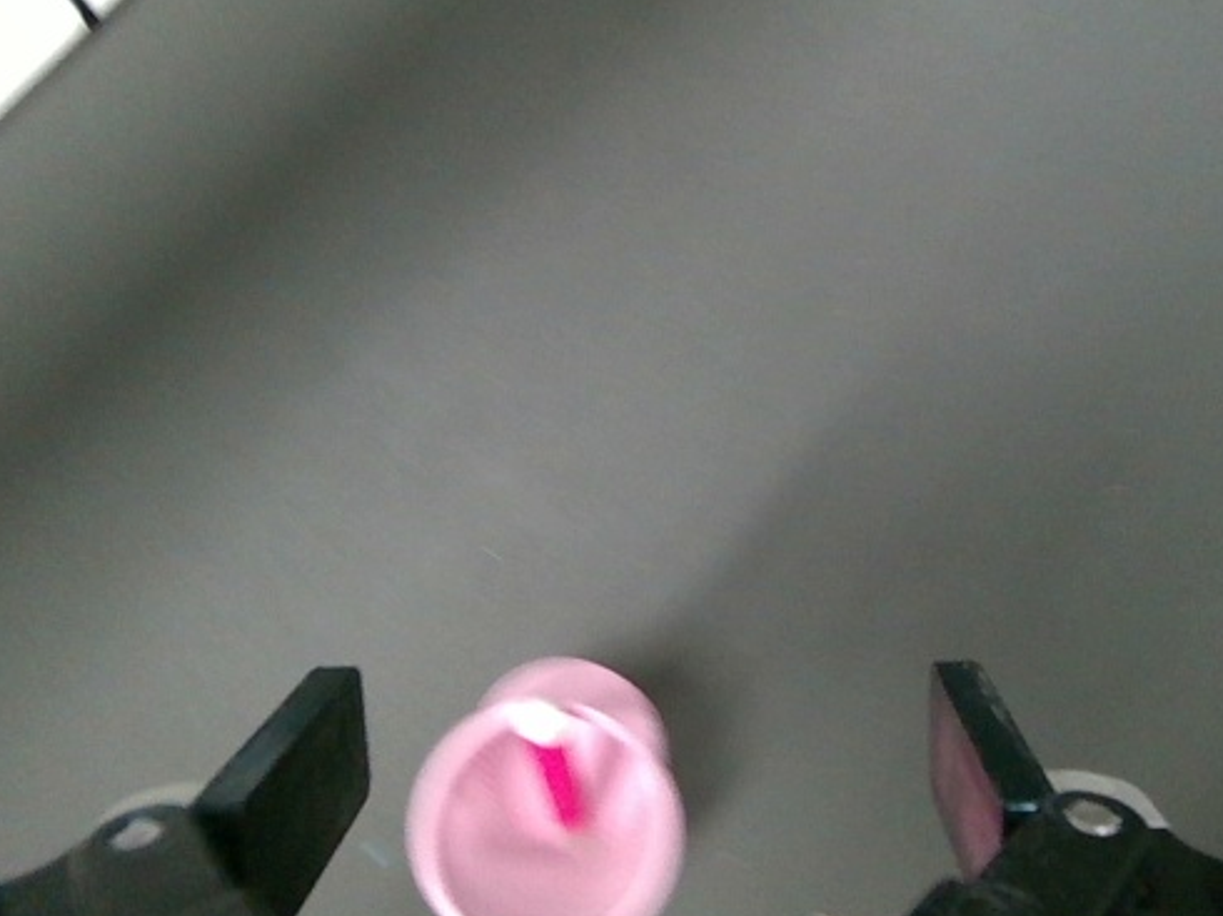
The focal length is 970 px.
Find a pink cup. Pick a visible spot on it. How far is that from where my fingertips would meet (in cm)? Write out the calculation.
Where the fingertips would meet: at (650, 726), depth ≈ 16.4 cm
Pink cup: at (467, 854), depth ≈ 35.1 cm
Ahead = object depth - fingertip depth = 35.1 - 16.4 = 18.7 cm
Right of the fingertips ≈ -7.9 cm
Down from the fingertips ≈ 11.8 cm
Distance = sqrt(ahead^2 + right^2 + down^2) = sqrt(18.7^2 + (-7.9)^2 + 11.8^2) = 23.5 cm
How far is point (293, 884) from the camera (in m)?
0.125
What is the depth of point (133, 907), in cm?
9.0
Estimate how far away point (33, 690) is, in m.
0.419
